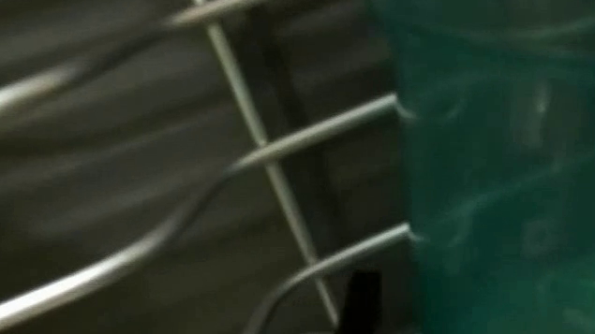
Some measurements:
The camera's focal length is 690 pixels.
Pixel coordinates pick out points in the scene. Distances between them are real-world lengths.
Give an estimate of the distance between the spot at [80, 55] and the spot at [358, 267]. Roughly is fine. Tell me briefly. Roughly 8 cm.
Work out how far the spot at [148, 70] is from the spot at [374, 216]. Roughly is fine. Tell me briefly. Close to 6 cm.
From where this photo was taken, how far away is the spot at [374, 216]? Roughly is fine. Tell me briefly. The spot at [374, 216] sits about 17 cm away.
I'd like the distance from the camera to the spot at [189, 33]. Roughly is fine. Tell me briefly. 16 cm from the camera.
